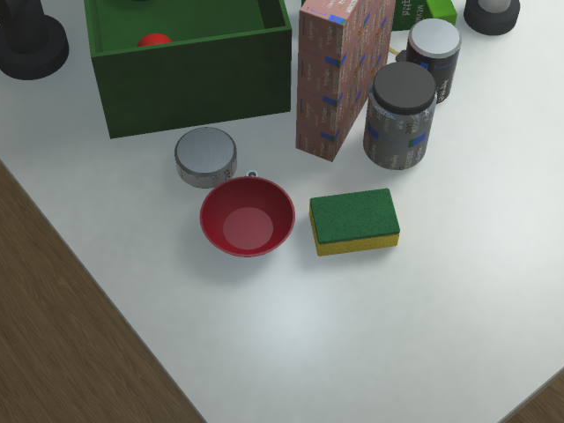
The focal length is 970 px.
Depth reading at the jar at 399,115?
[A] 28 centimetres
[B] 264 centimetres
[C] 59 centimetres
[D] 125 centimetres
Answer: [D] 125 centimetres
how far away is the spot at 532,255 from the can at 435,51
[A] 51 centimetres
[B] 144 centimetres
[C] 31 centimetres
[D] 86 centimetres
Answer: [C] 31 centimetres
how far is the jar at 399,115 from the bowl at 247,216 in real life
[A] 24 centimetres
[B] 15 centimetres
Answer: [A] 24 centimetres
what depth is the box at 337,68 at
[A] 326 centimetres
[B] 119 centimetres
[C] 72 centimetres
[D] 197 centimetres
Answer: [B] 119 centimetres
what is distance between the spot at 176,33 and the box at 337,68
[A] 38 centimetres
[B] 18 centimetres
[C] 81 centimetres
Answer: [A] 38 centimetres
What's the distance between the spot at 206,11 and the spot at 205,24?
[A] 3 centimetres
[B] 5 centimetres
[C] 1 centimetre
[D] 10 centimetres
Answer: [A] 3 centimetres
Camera-to-bowl at 247,216 range?
[A] 71 centimetres
[B] 130 centimetres
Answer: [B] 130 centimetres
